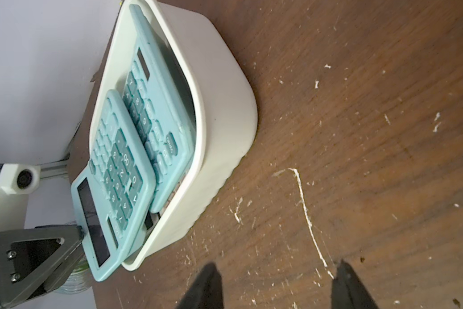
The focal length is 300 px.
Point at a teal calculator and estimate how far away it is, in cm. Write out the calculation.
Pixel: (115, 185)
Edge pixels: (95, 278), (128, 115)
Size in the image = √((128 − 95)² + (278 − 115)²) = 166 px
Real size ≈ 17.0 cm
Depth = focal length × real size / size in the image = 300 × 17.0 / 166 = 30.7 cm
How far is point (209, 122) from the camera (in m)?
0.198
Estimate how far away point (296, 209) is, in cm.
22.8
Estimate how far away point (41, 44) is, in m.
0.471
